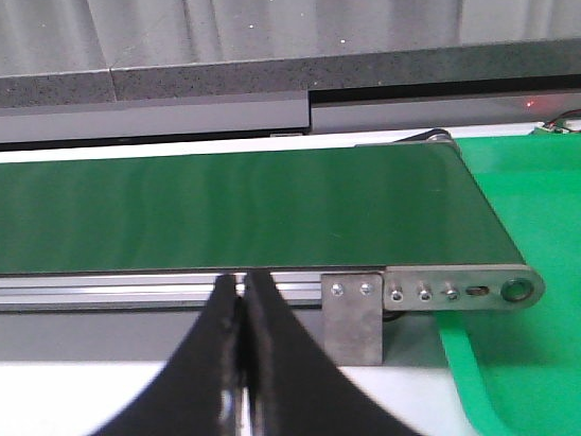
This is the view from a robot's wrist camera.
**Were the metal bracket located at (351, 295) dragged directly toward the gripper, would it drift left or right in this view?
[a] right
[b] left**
b

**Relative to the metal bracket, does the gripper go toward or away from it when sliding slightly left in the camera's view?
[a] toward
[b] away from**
b

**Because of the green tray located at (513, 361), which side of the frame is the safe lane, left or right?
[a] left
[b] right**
a

